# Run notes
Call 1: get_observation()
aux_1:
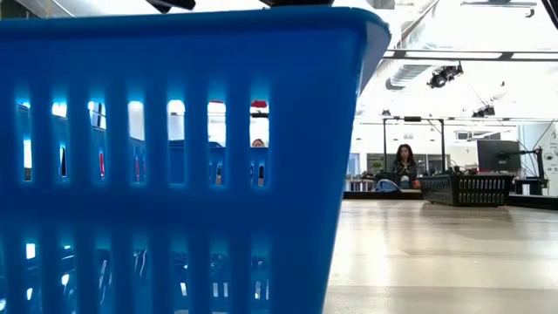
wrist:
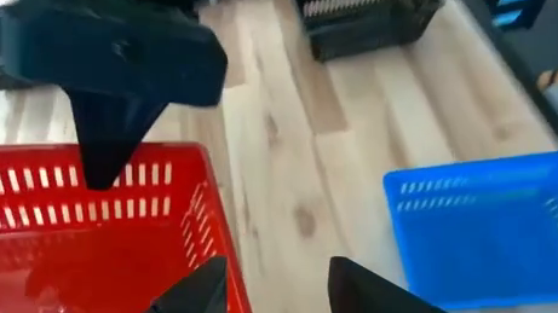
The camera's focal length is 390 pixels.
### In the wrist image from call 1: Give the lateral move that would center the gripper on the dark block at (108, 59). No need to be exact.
Just about 63 millimeters to the left.

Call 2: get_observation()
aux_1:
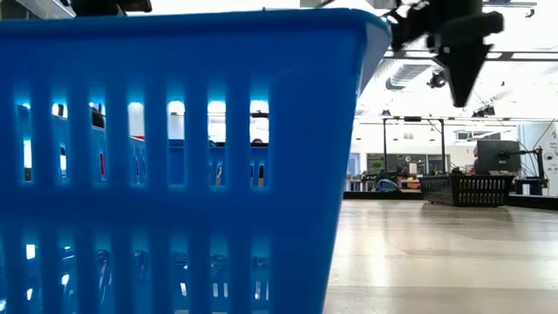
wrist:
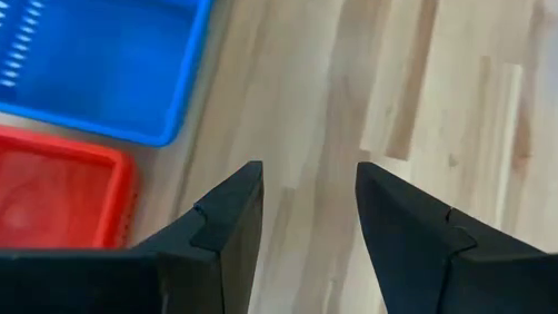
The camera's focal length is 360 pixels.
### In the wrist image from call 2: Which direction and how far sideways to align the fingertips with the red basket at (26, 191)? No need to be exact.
Maybe 213 millimeters to the left.

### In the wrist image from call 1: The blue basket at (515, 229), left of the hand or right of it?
Right.

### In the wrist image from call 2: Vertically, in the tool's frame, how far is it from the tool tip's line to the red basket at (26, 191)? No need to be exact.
Looks like 96 millimeters down.

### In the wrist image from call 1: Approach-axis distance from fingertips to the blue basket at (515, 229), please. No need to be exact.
Estimated 215 millimeters.

